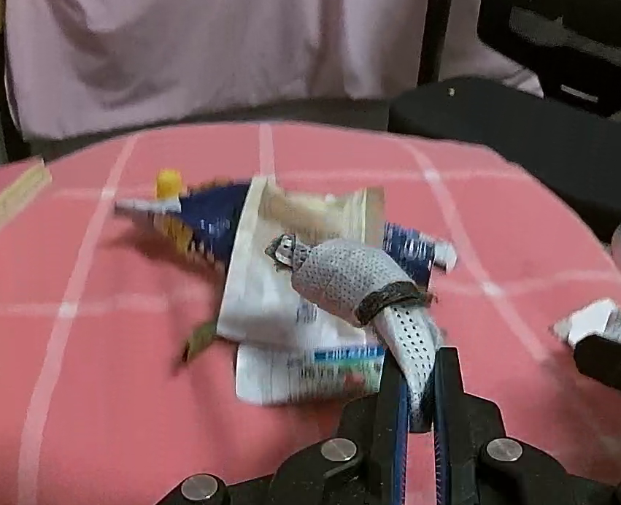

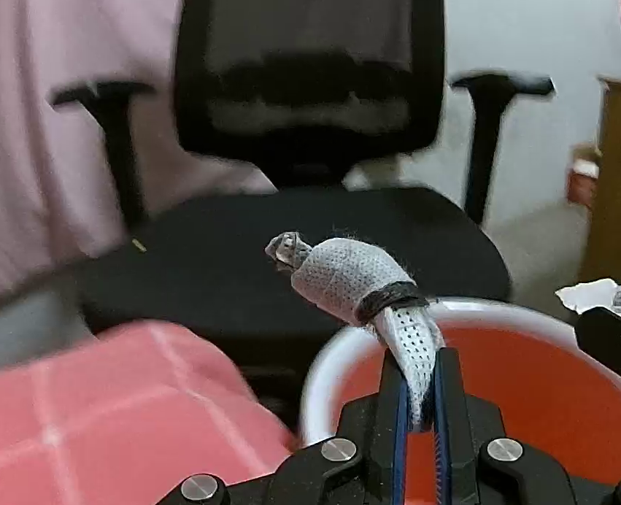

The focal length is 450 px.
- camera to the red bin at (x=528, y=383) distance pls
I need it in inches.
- about 14.6 inches
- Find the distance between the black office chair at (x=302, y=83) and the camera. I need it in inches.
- about 28.6 inches
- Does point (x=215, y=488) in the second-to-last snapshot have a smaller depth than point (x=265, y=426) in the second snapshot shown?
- yes
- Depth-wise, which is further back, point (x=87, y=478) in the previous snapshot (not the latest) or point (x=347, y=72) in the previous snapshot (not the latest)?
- point (x=347, y=72) in the previous snapshot (not the latest)
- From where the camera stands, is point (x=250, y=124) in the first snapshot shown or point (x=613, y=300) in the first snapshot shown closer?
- point (x=613, y=300) in the first snapshot shown
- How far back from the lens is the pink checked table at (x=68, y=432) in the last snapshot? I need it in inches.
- about 8.9 inches
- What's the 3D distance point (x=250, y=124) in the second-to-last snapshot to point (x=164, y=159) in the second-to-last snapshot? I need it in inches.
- about 3.3 inches
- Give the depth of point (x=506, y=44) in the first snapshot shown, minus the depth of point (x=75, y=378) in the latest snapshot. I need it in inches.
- 18.0 inches
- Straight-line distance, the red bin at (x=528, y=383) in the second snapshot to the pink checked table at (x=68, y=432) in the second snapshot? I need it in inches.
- about 15.0 inches
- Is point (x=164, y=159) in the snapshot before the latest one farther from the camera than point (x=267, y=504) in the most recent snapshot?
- yes
